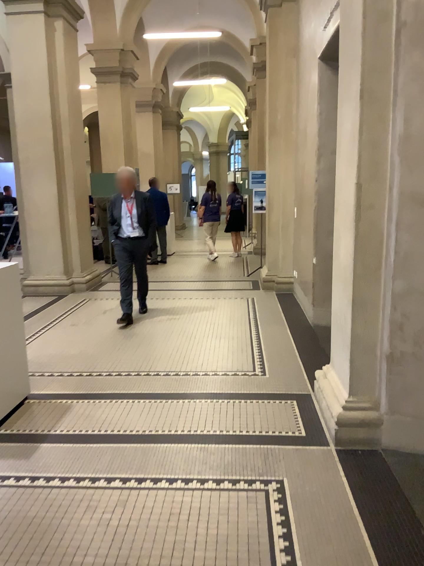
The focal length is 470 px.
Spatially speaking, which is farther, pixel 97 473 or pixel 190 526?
pixel 97 473

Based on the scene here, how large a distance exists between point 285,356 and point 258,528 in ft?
7.18

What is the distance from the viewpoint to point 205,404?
3.26 metres

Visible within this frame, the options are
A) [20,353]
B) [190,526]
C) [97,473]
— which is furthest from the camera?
[20,353]

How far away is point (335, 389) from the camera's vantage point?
295cm

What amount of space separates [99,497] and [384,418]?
5.27 feet

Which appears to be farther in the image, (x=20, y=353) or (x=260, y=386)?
(x=260, y=386)

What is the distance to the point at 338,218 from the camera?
2.63 metres

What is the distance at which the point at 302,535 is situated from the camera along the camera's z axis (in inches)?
79.1

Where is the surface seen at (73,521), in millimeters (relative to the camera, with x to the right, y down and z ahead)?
(-621, 1099, 2115)

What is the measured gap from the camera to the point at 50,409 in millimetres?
3199

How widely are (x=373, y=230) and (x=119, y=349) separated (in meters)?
2.75

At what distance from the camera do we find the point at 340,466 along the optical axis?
249 centimetres

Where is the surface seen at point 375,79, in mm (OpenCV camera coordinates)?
(848, -1016, 2430)

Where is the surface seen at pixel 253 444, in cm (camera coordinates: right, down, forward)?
(25, 97, 273)

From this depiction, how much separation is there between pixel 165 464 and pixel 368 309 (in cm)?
140

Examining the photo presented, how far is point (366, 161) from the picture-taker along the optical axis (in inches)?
98.2

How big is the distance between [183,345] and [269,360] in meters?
0.92

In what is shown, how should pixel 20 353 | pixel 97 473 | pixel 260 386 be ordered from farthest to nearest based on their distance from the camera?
1. pixel 260 386
2. pixel 20 353
3. pixel 97 473

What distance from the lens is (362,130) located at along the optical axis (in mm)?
2457

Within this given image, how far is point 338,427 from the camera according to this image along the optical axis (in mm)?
2730

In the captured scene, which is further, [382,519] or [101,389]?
[101,389]

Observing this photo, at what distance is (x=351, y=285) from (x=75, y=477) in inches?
70.5
